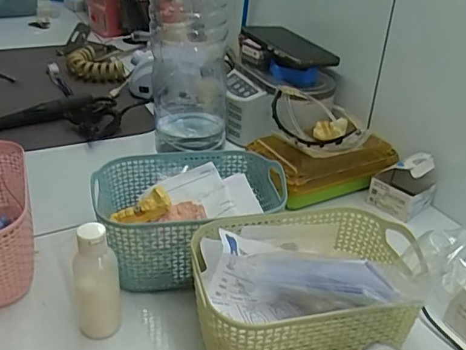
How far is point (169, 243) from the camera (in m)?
0.424
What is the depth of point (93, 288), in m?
0.357
